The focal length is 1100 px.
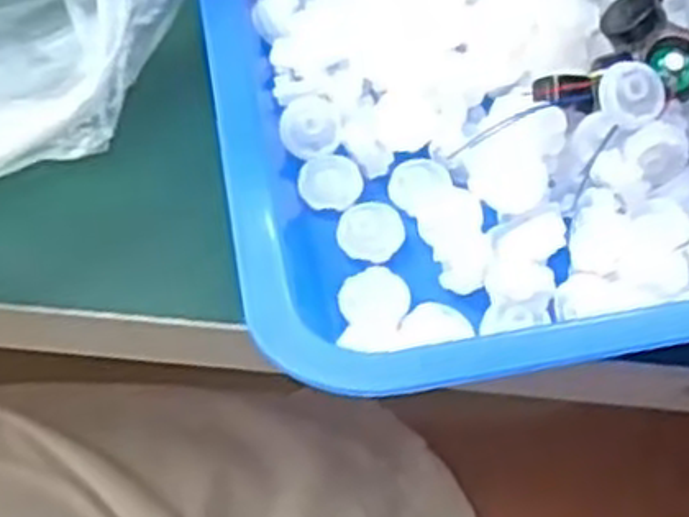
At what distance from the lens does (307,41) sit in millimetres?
410

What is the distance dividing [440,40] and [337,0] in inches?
1.84

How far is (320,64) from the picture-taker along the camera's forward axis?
0.401 meters

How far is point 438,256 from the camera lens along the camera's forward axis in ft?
1.130

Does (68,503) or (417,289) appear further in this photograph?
(68,503)

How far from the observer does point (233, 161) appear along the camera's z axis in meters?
0.350

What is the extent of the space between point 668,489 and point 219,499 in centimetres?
21.6

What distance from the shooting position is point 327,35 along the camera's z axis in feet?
1.350

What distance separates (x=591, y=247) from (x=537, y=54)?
8.5 cm

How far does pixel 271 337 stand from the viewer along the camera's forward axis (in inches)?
11.86

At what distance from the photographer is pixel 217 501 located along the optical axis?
18.48 inches

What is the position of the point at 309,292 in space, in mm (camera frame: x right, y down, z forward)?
(-10, 11, 339)

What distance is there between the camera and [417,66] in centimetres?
39.7

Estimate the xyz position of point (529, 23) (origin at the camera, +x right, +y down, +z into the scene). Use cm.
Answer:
(6.6, -8.3, 39.2)

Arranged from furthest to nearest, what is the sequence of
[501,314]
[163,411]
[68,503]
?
[163,411], [68,503], [501,314]

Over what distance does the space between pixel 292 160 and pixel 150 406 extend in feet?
0.552

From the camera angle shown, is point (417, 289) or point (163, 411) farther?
point (163, 411)

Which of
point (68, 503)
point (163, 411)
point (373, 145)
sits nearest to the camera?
point (373, 145)

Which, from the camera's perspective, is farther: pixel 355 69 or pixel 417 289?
pixel 355 69

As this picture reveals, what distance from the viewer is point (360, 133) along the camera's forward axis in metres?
0.384

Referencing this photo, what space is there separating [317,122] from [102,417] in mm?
185

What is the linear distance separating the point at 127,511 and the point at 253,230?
0.176 metres

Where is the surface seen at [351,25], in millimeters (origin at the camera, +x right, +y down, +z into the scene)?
(4, -85, 414)
